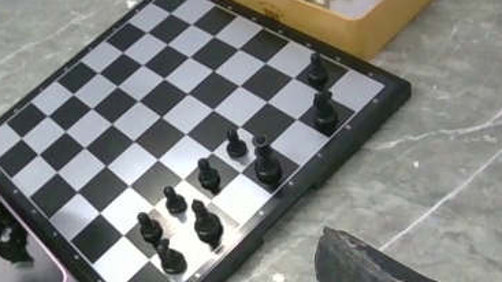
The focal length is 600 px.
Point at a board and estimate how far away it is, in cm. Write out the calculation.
Pixel: (190, 71)
Opposite edges: (56, 253), (283, 26)
Apparent size = √((283 − 56)² + (253 − 26)²) = 321 px
Actual size ≈ 27.7 cm
Distance = focal length × actual size / apparent size = 600 × 27.7 / 321 = 51.8 cm
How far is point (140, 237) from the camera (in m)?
0.442
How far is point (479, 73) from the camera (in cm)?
45.7
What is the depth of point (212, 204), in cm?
43.9
